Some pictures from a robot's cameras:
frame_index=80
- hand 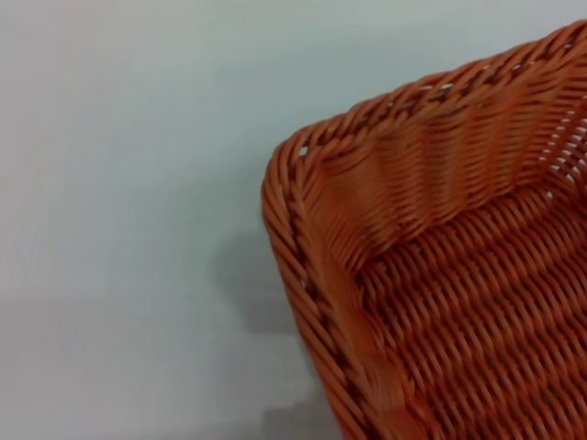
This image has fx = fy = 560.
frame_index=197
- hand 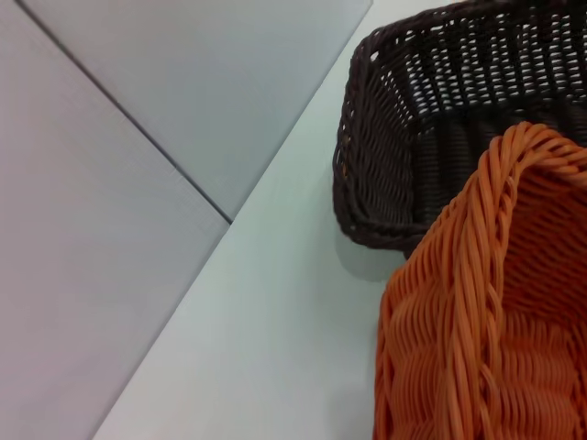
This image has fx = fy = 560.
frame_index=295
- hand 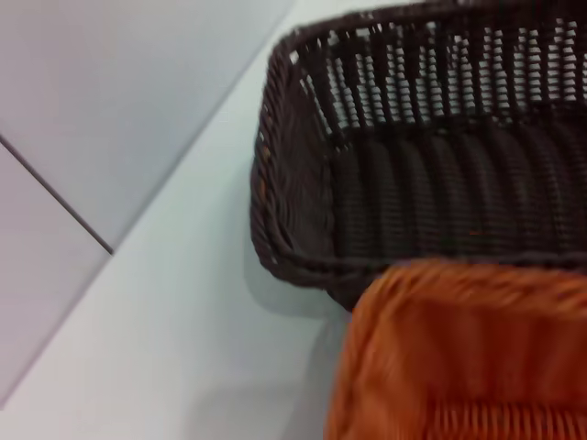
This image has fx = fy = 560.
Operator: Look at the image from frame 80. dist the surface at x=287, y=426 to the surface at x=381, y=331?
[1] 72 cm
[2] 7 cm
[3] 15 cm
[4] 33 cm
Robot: [2]
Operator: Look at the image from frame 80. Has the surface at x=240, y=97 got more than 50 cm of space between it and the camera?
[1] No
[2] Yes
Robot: [1]
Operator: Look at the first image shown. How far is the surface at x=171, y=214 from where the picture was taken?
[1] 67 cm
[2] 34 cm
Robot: [2]
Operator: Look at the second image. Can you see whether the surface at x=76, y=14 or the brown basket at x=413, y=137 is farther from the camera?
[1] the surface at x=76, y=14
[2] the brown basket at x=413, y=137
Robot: [2]
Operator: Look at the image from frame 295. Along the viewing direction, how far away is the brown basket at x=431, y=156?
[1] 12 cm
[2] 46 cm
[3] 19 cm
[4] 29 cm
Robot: [2]
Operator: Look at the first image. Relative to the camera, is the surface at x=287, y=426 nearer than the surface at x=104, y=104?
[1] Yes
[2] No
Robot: [1]
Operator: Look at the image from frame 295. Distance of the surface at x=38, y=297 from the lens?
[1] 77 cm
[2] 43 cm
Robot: [2]
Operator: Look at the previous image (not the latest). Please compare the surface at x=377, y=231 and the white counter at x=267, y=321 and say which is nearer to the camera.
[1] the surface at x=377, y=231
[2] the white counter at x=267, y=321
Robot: [1]
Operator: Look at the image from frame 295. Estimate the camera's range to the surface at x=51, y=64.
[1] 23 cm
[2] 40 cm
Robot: [2]
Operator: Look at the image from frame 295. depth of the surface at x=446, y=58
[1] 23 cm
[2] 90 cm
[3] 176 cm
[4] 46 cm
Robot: [4]
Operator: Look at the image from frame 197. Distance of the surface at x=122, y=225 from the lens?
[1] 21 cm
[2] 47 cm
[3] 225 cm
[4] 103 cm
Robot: [2]
